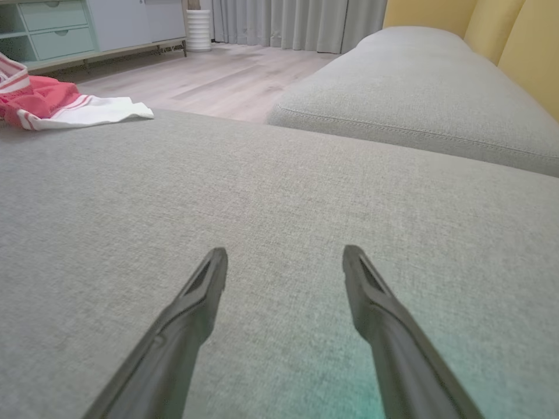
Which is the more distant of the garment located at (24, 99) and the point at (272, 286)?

the garment located at (24, 99)

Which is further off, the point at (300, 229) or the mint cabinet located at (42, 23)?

the mint cabinet located at (42, 23)

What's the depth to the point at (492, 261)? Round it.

about 16 cm

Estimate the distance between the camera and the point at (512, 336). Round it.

about 12 cm

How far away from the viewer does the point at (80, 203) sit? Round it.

about 19 cm

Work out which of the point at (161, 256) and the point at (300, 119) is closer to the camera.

the point at (161, 256)

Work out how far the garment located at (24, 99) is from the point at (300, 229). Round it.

about 34 cm

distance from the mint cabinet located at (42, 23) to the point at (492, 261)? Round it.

about 242 cm

